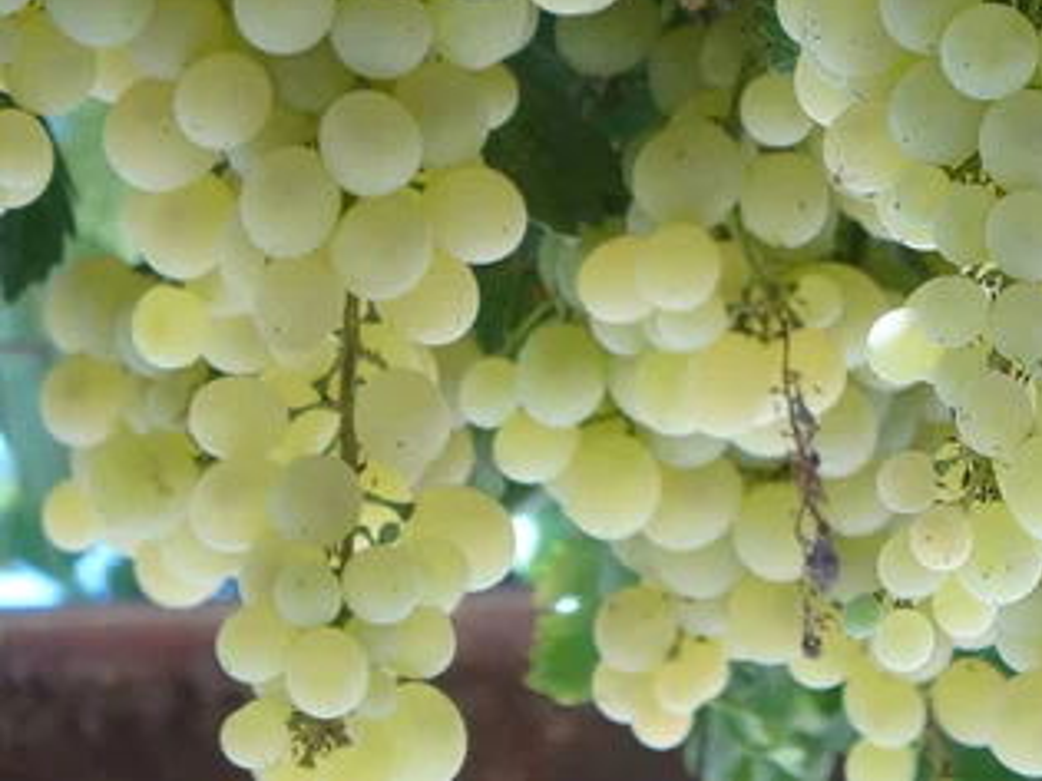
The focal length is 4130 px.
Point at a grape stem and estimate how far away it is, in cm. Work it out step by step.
Position in the image: (348, 408)
Edge pixels: (342, 570), (348, 296)
Size in pixels = sqrt((348 - 342)^2 + (570 - 296)^2) = 274 px
True size: about 4.5 cm
Distance from the camera = focal length * true size / size in pixels = 4130 * 4.5 / 274 = 67.8 cm
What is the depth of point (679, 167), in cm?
71.7
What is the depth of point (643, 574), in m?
0.77
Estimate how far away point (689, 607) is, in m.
0.76
